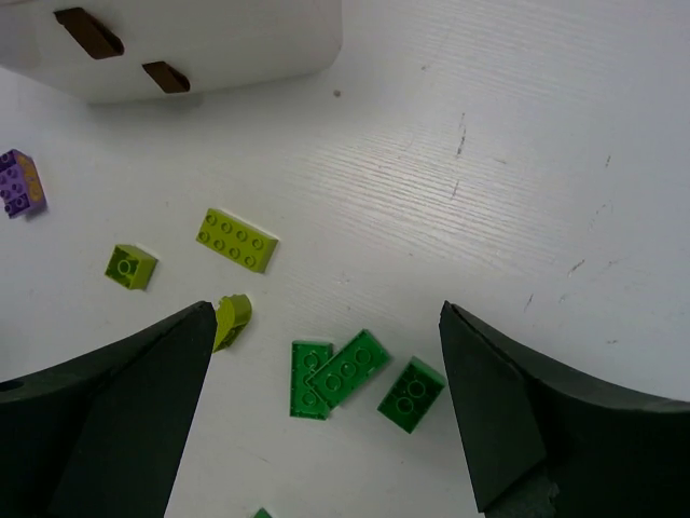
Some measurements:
farther from lens, the surface at [114, 164] or the surface at [203, 328] - The surface at [114, 164].
estimated depth of the surface at [447, 296] - 335 millimeters.
nearer of the surface at [321, 393] and the surface at [133, 136] - The surface at [321, 393].
viewer distance to the surface at [402, 60] - 339 millimeters.
